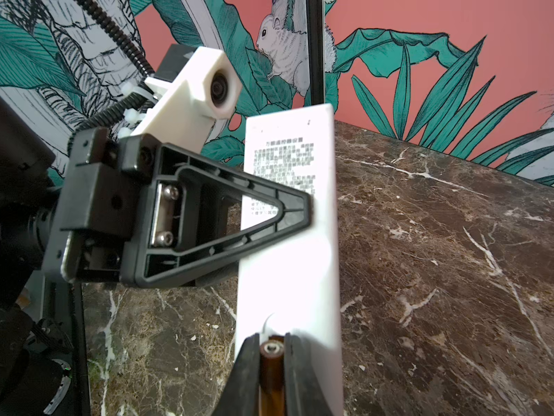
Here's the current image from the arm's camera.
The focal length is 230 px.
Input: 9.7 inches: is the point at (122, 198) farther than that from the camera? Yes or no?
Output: No.
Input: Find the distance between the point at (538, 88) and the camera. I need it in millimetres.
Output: 394 millimetres.
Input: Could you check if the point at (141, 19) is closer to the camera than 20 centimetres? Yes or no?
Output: No.
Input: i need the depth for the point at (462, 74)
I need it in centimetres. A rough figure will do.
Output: 46 centimetres.
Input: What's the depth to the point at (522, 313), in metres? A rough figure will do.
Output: 0.27 metres.
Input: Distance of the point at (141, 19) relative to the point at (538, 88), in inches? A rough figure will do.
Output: 27 inches.
